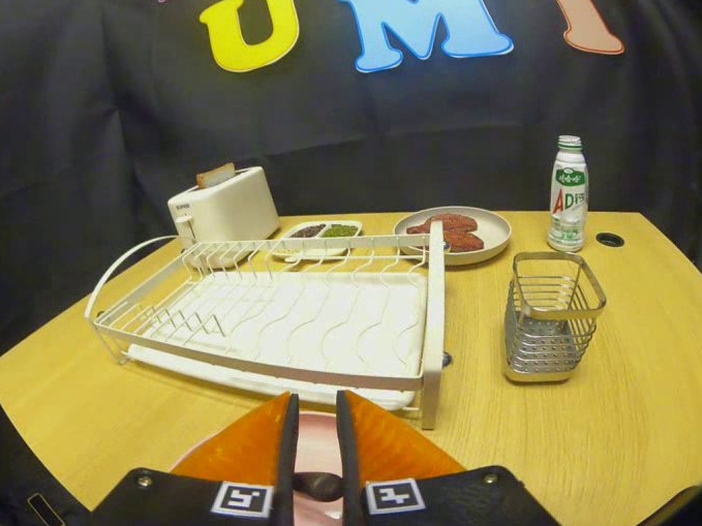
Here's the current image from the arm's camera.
Query: Find the depth of point (121, 224).
Result: 0.893 m
Query: Point (252, 138) — depth?
Result: 0.793 m
Query: What's the camera's distance to point (213, 45)?
Result: 0.675 m
Query: distance from camera to point (578, 98)?
Result: 0.499 m
Query: Find the distance between point (164, 78) and the camera.
Result: 0.740 m
Query: Estimate the distance between the camera and point (80, 176).
Result: 0.734 m
